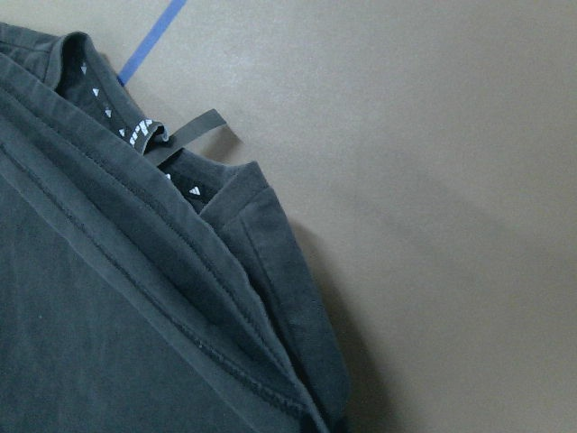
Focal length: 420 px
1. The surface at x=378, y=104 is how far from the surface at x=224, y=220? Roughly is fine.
around 10 cm
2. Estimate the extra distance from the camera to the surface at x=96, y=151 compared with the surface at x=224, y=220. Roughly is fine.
around 3 cm
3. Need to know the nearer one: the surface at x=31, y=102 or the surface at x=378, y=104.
the surface at x=378, y=104
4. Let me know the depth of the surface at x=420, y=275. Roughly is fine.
around 21 cm
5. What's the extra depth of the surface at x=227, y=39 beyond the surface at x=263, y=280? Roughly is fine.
around 6 cm
